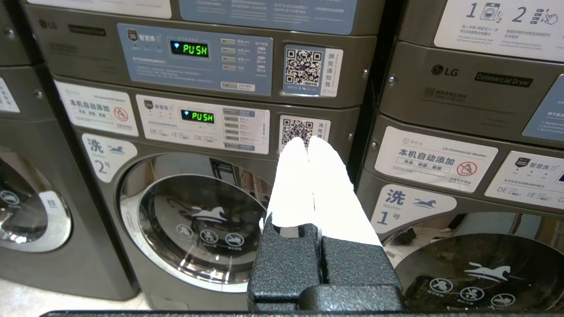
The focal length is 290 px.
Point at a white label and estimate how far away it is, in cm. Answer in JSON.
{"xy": [433, 161], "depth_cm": 54.1}
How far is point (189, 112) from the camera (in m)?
0.584
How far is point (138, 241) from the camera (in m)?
0.881
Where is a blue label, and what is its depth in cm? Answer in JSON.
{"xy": [308, 16], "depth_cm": 45.4}
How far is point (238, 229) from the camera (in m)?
0.793
